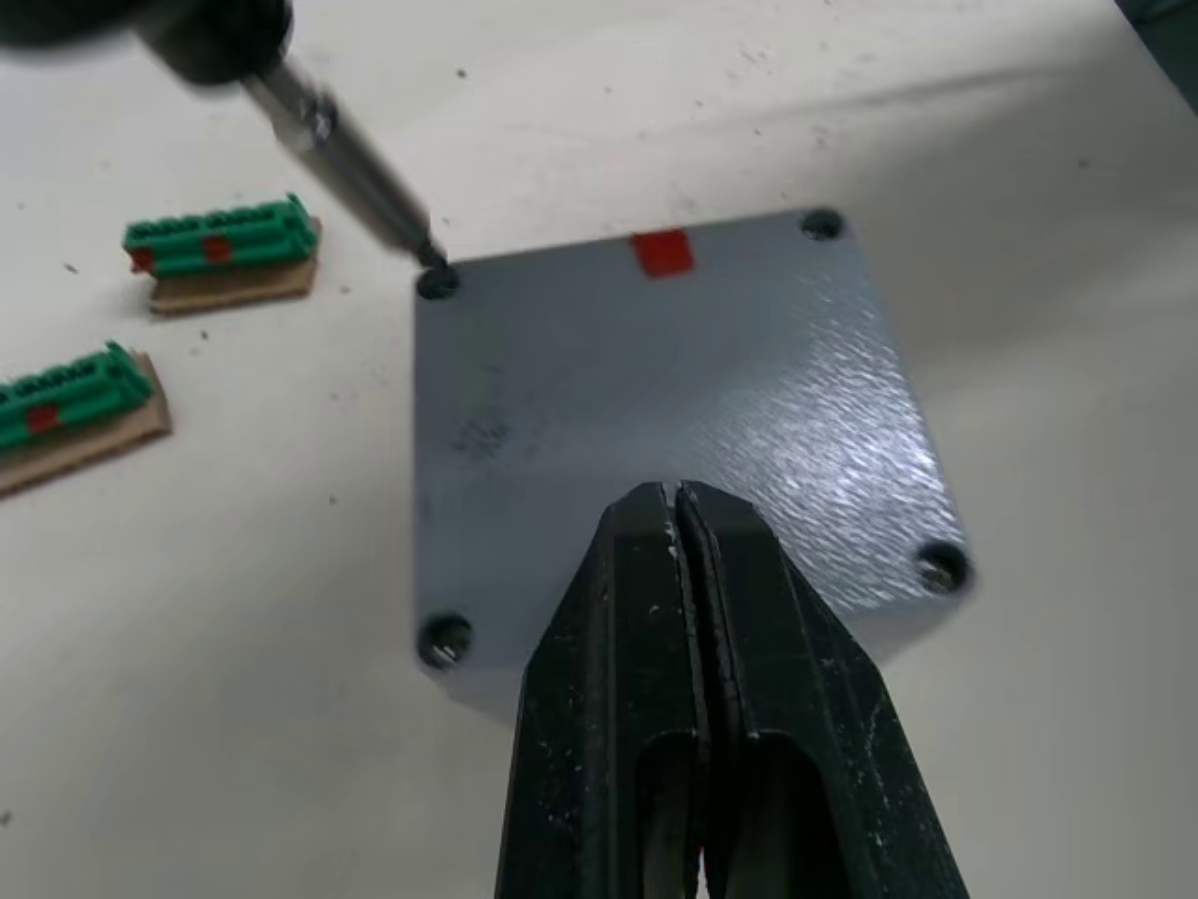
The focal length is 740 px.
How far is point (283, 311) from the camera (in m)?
0.20
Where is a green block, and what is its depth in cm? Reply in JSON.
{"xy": [272, 233], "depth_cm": 19.5}
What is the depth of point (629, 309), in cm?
11.8
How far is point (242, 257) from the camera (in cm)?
19.7
